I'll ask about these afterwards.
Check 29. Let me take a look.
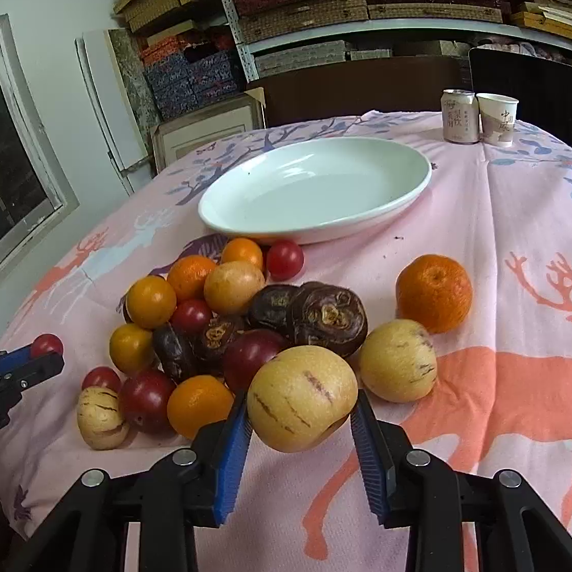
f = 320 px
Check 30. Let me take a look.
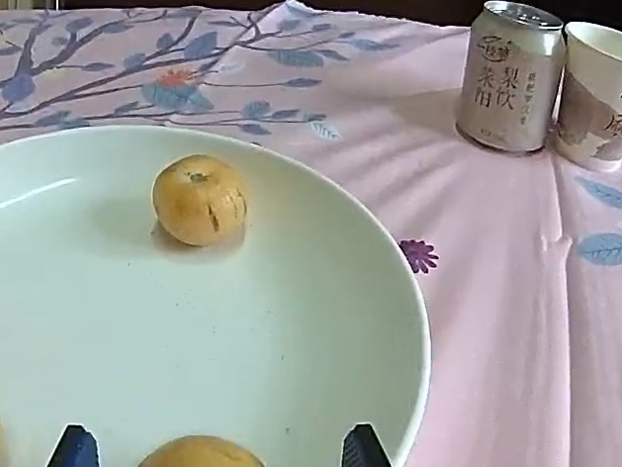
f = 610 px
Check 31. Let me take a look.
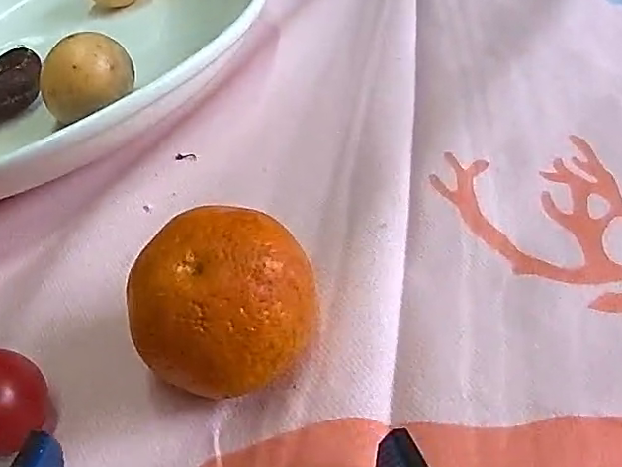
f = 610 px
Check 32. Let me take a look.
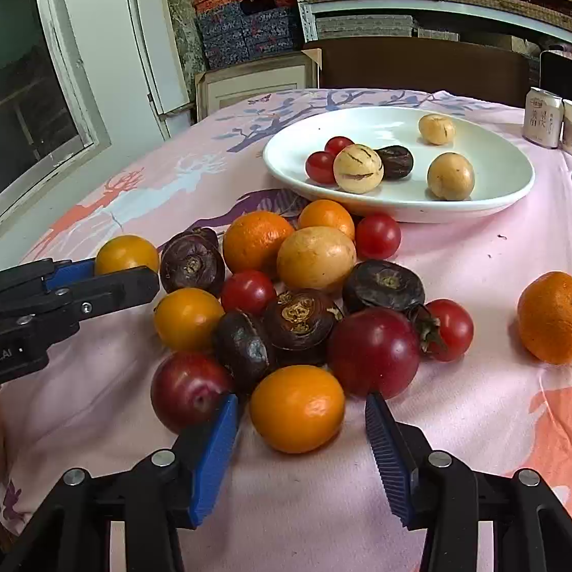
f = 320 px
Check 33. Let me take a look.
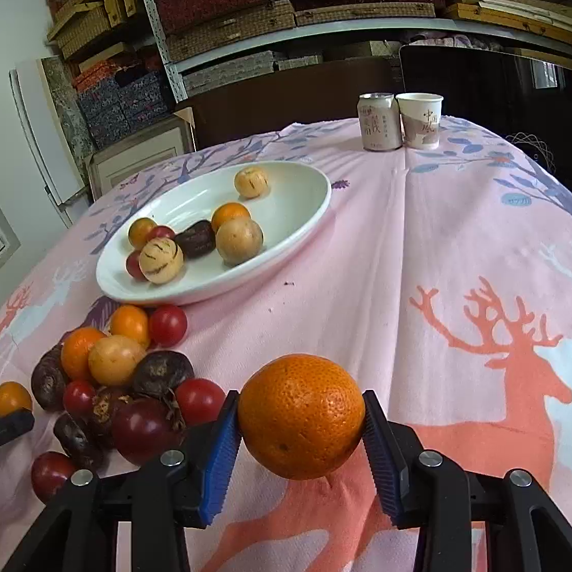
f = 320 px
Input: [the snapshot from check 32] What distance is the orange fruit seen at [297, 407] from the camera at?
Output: 108 mm.
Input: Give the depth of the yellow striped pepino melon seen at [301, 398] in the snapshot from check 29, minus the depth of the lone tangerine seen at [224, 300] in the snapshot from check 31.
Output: -40 mm.
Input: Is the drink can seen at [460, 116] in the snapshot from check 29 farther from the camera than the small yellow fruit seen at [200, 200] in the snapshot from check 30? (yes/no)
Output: Yes.
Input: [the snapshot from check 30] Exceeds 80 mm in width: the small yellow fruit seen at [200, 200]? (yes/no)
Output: No.
